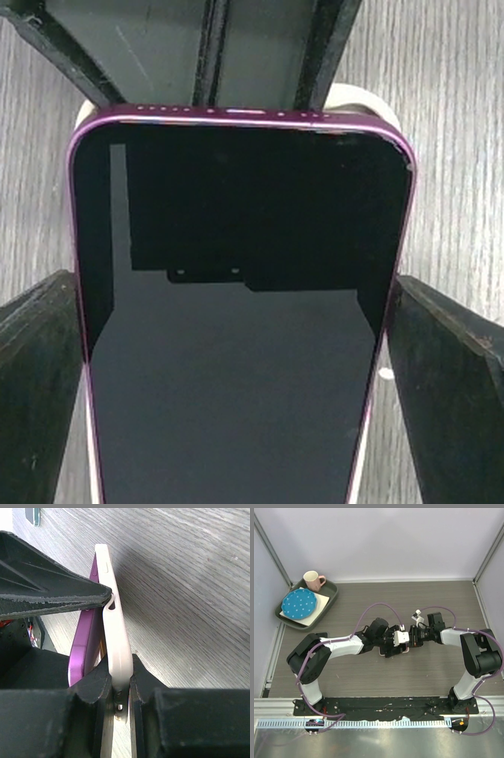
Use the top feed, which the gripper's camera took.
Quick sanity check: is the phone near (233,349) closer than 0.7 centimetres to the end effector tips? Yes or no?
No.
